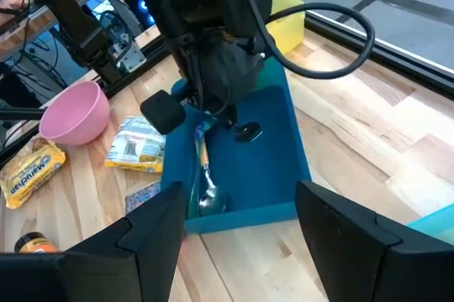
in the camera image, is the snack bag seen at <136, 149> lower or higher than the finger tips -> The snack bag seen at <136, 149> is higher in the camera image.
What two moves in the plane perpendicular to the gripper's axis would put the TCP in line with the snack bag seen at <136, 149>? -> You'd move 0.147 meters left and 0.101 meters down.
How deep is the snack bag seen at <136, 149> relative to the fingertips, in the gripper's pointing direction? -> It's 0.323 meters.
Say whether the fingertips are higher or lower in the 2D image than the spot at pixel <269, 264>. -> The fingertips are higher in the 2D image.
